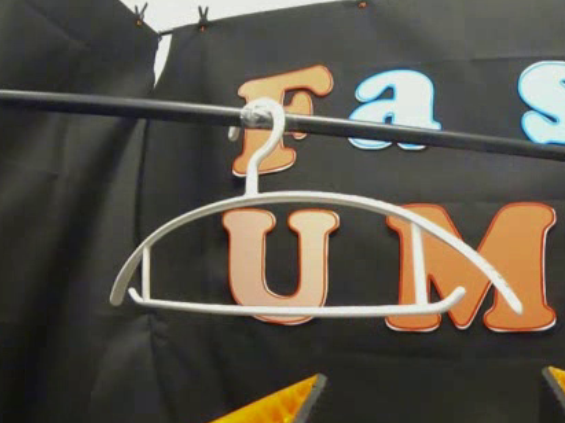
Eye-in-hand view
Is the spot at pixel 96,364 further back in the scene than the spot at pixel 226,74?
=> Nope.
Could you check which is nearer to the camera, the spot at pixel 448,32 or the spot at pixel 490,172?
=> The spot at pixel 490,172.
Is distance camera to the spot at pixel 323,359 smaller than 2 metres?
=> Yep.
Of the spot at pixel 498,15 and the spot at pixel 532,398, which one is farther from the camera?
=> The spot at pixel 498,15.
Quick check: how far is the spot at pixel 532,398 from the spot at pixel 96,364?
=> 1.030 metres.
